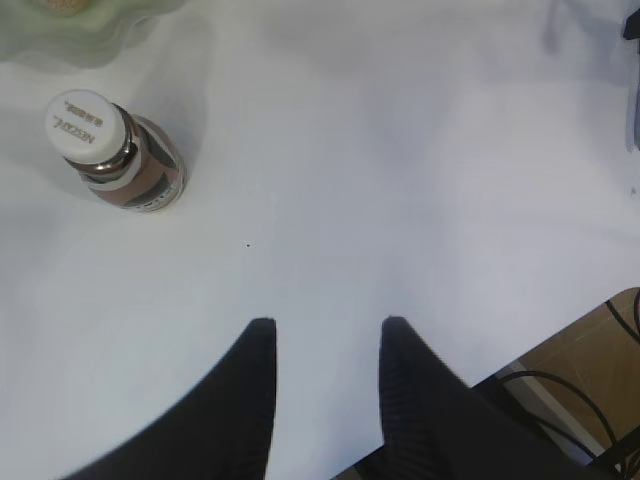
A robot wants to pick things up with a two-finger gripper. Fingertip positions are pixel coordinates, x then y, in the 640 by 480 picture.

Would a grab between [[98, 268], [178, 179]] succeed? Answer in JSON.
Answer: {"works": false, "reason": "misses"}

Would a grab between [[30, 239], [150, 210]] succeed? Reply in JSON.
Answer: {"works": false, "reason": "misses"}

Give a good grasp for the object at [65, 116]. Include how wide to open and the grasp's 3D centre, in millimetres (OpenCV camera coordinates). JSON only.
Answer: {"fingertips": [[71, 193], [148, 102]], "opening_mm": 59, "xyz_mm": [-106, -38, 250]}

